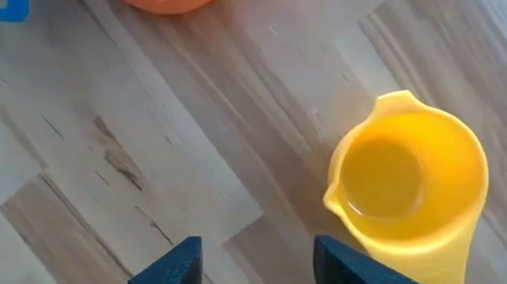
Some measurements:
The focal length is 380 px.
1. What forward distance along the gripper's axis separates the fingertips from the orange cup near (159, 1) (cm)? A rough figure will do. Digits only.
10
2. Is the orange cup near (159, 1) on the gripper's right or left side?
left
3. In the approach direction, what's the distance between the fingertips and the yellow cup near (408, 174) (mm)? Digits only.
105
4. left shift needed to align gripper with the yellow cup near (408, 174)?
no
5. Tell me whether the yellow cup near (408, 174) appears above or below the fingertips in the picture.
above
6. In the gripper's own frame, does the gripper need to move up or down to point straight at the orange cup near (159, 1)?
up
